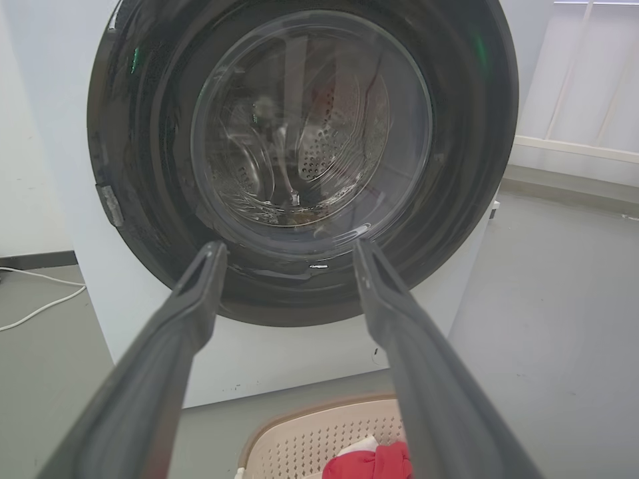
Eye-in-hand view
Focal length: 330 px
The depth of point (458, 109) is 16.2 in.
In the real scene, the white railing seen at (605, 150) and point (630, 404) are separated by 48.8 in, point to point.
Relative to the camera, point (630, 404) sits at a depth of 25.9 in.
